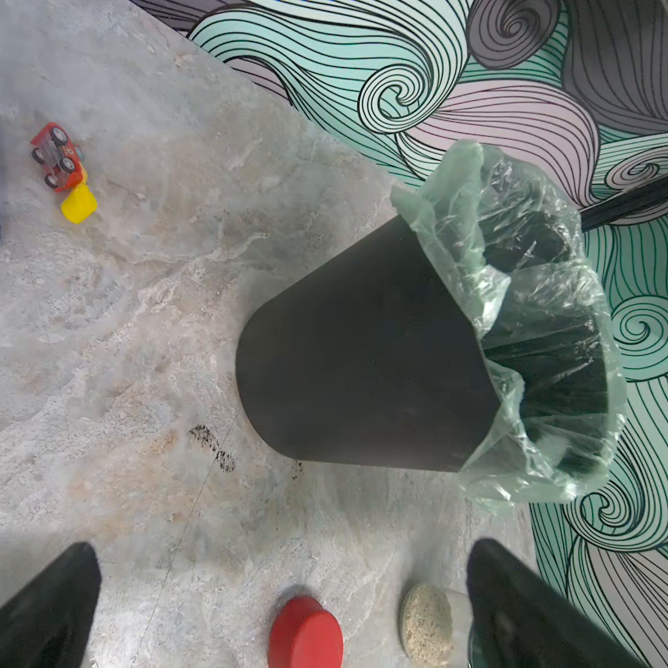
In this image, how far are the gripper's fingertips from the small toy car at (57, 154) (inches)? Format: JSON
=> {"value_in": 13.3}
